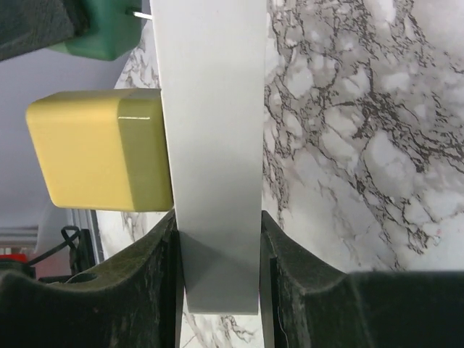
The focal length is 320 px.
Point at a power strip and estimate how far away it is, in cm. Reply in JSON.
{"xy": [214, 109], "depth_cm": 9.6}
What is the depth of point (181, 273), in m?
0.122
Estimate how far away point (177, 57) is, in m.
0.090
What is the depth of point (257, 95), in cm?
9.4
